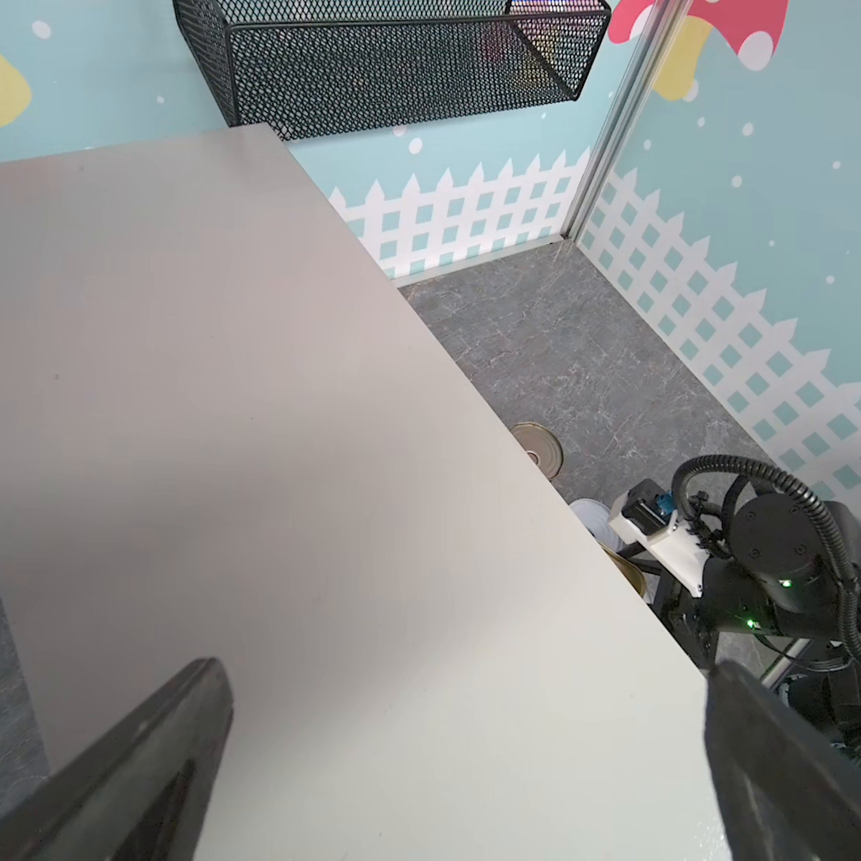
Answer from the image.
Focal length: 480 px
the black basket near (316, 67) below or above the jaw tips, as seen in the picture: above
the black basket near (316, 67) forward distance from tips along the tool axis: 364 millimeters
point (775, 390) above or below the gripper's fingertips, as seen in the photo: above
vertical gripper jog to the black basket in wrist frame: up 143 millimeters
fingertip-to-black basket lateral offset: left 102 millimeters
